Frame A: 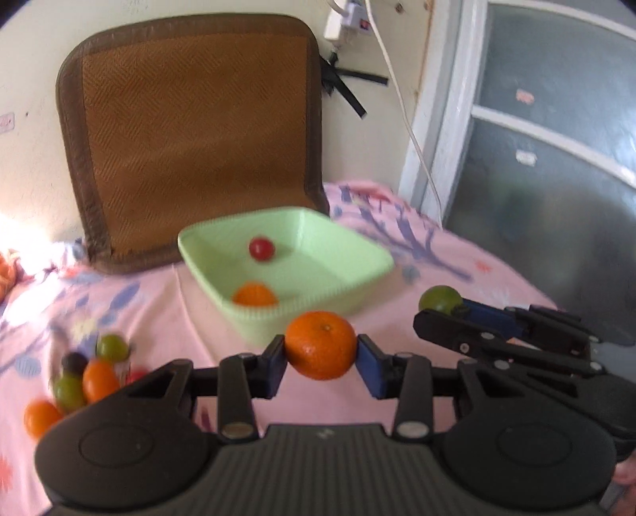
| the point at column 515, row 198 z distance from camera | 19 inches |
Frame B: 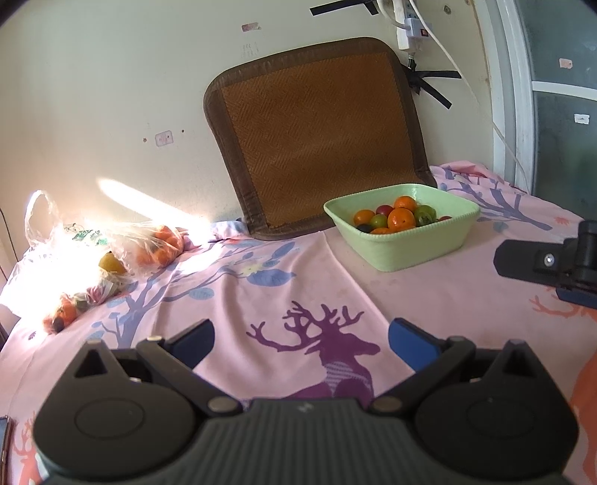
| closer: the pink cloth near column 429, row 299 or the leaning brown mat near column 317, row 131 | the pink cloth |
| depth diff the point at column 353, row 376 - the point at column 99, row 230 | -8 inches |
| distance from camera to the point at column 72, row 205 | 17 inches |
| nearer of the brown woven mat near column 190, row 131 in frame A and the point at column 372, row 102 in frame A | the brown woven mat near column 190, row 131 in frame A |
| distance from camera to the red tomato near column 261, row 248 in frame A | 13 inches |
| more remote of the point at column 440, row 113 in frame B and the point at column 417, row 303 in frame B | the point at column 440, row 113 in frame B |
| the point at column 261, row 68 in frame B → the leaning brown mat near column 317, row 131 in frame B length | 6 inches |
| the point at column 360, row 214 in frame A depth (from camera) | 20 inches |
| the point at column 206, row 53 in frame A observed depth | 11 inches |
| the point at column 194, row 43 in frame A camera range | 10 inches |
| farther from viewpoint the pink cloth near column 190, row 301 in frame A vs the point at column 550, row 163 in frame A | the point at column 550, row 163 in frame A |
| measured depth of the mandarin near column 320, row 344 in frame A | 5 inches |
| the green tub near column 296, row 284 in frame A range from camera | 13 inches |
